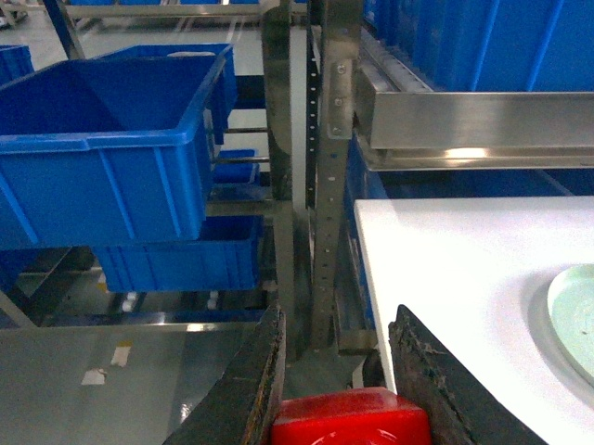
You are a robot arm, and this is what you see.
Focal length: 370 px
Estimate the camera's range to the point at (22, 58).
Around 113.0cm.
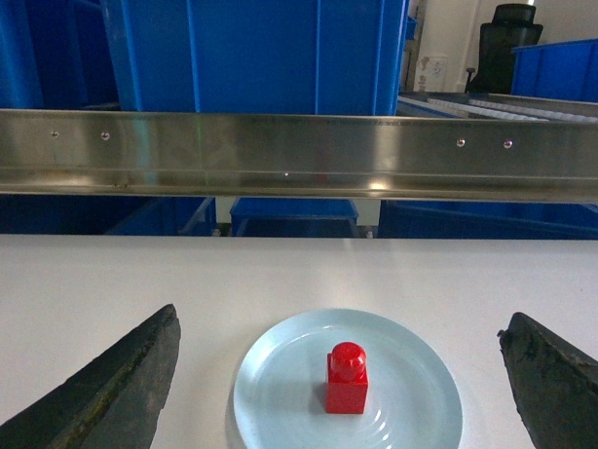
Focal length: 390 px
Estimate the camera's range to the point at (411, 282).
Around 46.4cm.
